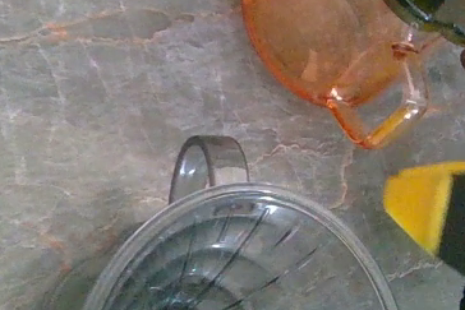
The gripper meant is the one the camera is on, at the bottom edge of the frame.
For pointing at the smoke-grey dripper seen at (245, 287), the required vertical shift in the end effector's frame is down.
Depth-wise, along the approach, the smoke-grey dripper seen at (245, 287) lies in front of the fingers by 7 cm.
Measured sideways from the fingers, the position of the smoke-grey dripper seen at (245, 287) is 1 cm to the right.
